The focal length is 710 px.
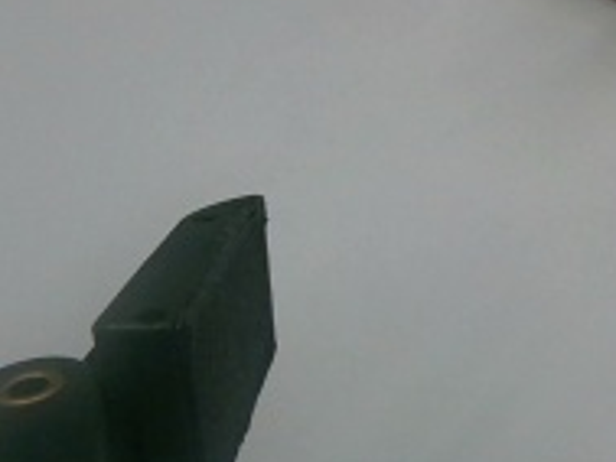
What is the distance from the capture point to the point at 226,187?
0.849 ft

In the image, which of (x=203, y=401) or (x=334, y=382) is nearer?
(x=203, y=401)

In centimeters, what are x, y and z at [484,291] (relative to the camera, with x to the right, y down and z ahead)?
(5.8, 2.0, 22.8)

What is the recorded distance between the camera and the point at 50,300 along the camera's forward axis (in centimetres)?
22.5

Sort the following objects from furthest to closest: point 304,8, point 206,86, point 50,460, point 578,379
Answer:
point 304,8 → point 206,86 → point 578,379 → point 50,460

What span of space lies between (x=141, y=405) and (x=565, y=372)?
0.534ft

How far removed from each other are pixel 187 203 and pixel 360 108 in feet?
0.27

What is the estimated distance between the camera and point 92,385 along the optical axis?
7.7cm

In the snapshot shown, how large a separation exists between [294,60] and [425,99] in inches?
2.31

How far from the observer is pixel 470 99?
297 mm

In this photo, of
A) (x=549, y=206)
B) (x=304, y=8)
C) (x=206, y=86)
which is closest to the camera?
(x=549, y=206)

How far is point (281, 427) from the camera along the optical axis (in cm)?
19.5

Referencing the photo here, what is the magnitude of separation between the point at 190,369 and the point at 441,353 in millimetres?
147

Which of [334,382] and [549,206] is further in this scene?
[549,206]

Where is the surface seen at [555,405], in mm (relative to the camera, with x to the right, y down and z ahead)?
(73, 52, 199)

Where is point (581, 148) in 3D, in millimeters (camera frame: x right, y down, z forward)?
(111, -34, 277)

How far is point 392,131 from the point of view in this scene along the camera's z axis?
281 mm

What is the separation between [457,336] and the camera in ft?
0.71

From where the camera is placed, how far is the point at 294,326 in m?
0.22

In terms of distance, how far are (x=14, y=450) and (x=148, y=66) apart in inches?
10.01

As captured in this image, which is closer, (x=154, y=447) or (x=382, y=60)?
(x=154, y=447)

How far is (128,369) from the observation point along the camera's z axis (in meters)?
0.08

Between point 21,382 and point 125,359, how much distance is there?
0.01 meters
